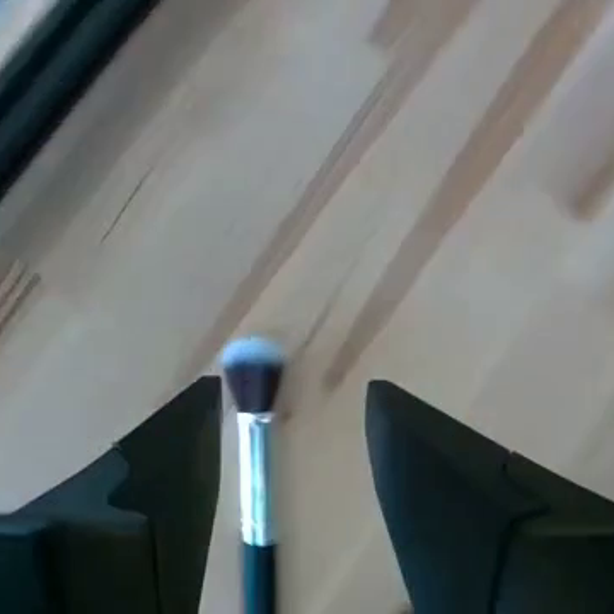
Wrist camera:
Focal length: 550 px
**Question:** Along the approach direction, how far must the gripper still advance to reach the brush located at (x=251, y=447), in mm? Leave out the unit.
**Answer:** 64

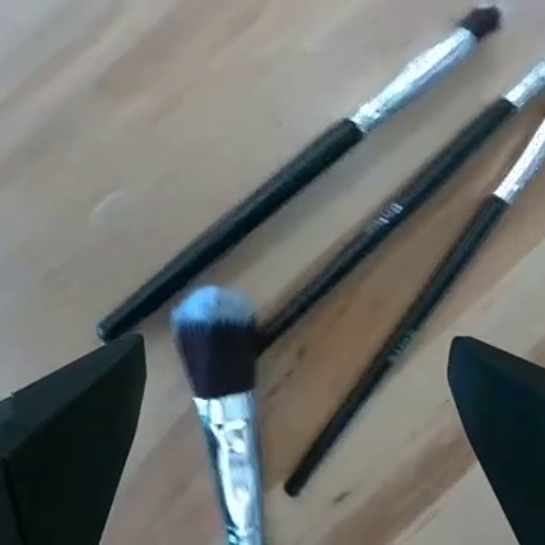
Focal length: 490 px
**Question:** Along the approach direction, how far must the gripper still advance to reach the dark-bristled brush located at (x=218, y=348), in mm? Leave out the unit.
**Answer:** 9

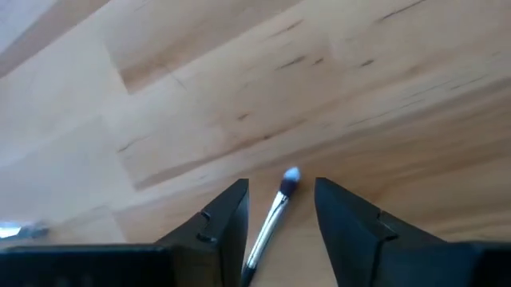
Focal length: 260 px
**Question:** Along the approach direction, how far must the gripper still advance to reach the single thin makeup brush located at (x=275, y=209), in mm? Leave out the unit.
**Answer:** 7

